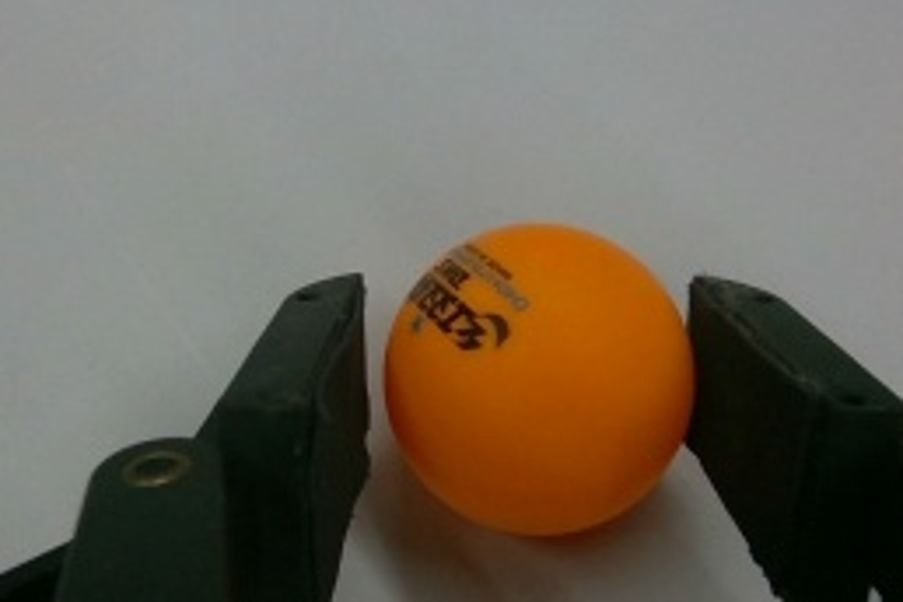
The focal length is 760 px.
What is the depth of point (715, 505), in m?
0.114
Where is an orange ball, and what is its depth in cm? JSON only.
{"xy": [537, 379], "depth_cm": 7.0}
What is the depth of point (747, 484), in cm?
7.8
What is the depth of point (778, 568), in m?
0.073
